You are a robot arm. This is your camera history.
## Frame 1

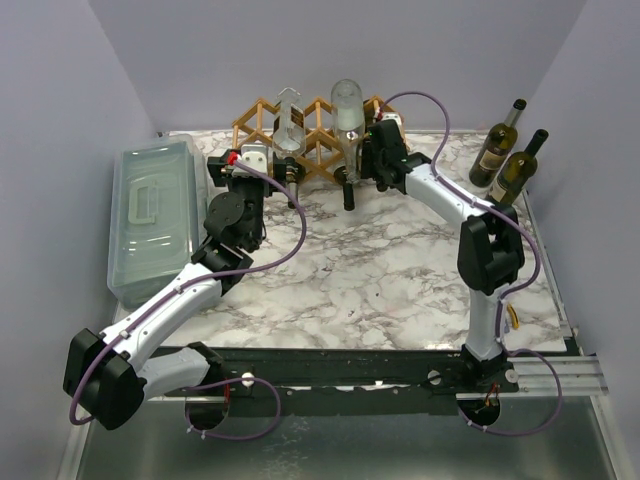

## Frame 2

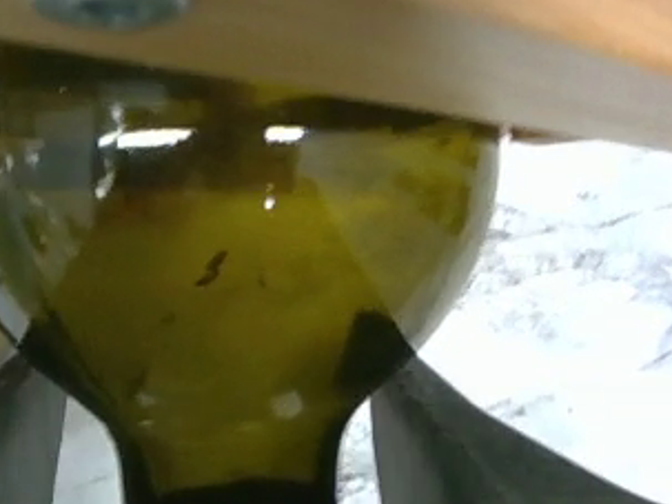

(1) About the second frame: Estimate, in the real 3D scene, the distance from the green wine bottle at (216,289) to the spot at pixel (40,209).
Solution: They're about 2.1 centimeters apart.
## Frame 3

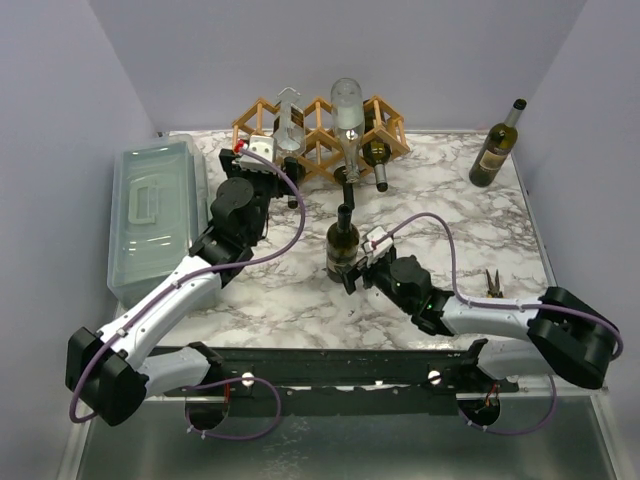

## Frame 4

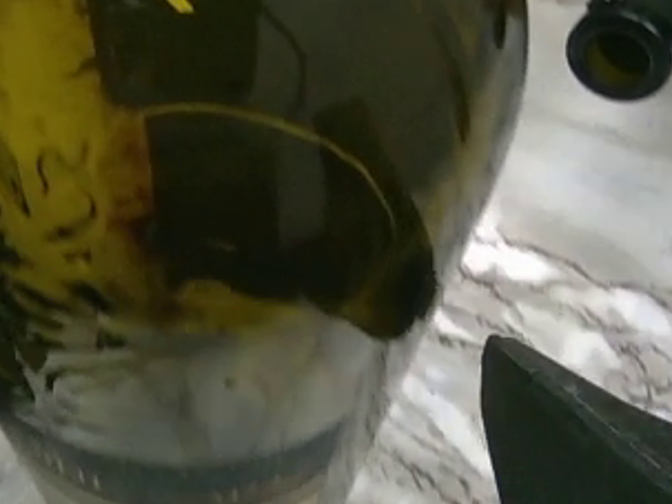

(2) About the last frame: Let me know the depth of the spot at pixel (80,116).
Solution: It's roughly 6.9 centimeters from the lens.
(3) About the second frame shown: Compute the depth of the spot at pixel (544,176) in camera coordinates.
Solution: Looks like 27.6 centimeters.
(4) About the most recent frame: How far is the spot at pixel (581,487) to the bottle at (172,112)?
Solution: That's roughly 6.8 centimeters.
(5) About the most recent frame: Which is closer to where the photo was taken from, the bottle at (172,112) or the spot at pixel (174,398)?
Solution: Going with the bottle at (172,112).
